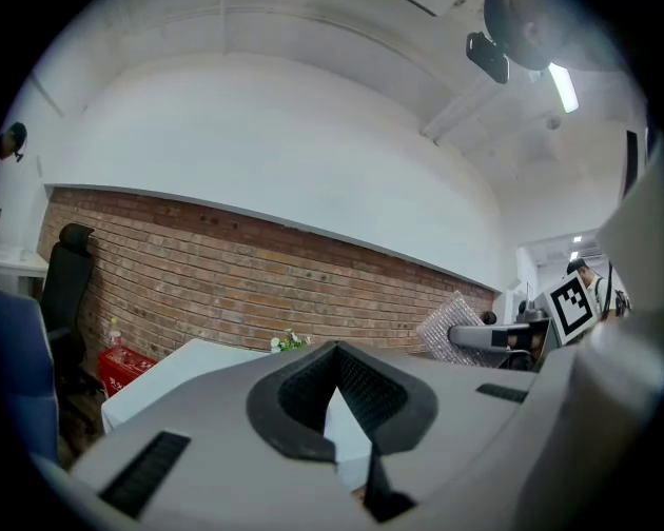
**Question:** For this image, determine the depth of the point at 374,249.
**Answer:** Around 36.0in.

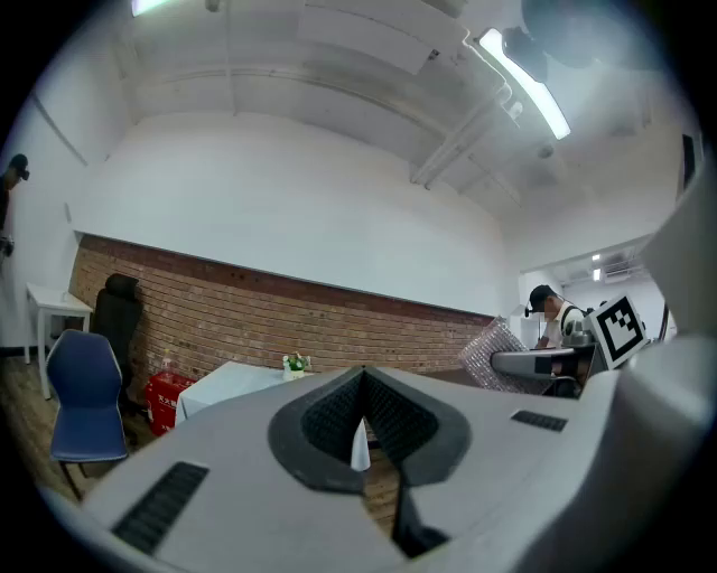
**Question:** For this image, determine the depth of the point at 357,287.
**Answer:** Around 48.9in.

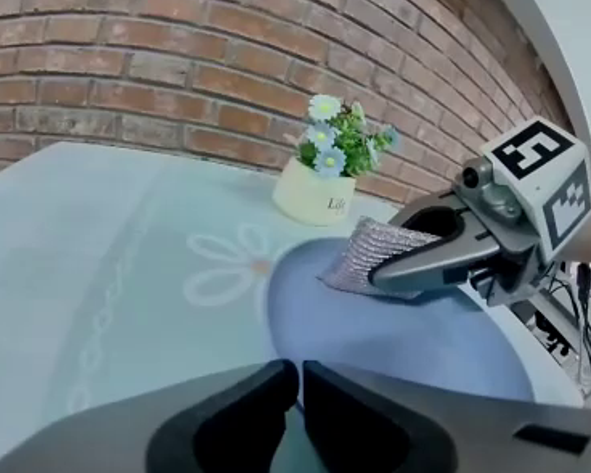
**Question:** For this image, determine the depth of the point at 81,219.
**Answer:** Around 7.6in.

